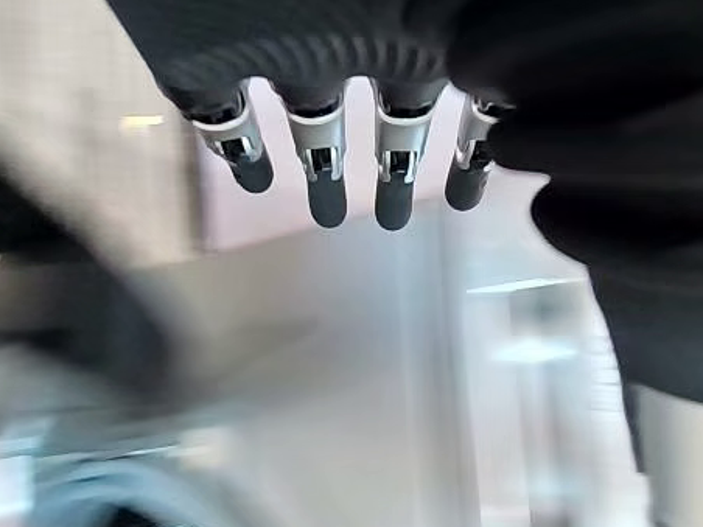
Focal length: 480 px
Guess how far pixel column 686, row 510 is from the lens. Pixel column 686, row 510 sits about 126 millimeters away.
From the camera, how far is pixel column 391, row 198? Around 177 millimeters.
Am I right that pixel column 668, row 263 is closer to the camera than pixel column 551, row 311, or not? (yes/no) yes
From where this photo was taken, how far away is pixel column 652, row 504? 136 millimeters from the camera.
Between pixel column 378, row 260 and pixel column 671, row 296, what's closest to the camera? Pixel column 671, row 296 is nearer the lens.
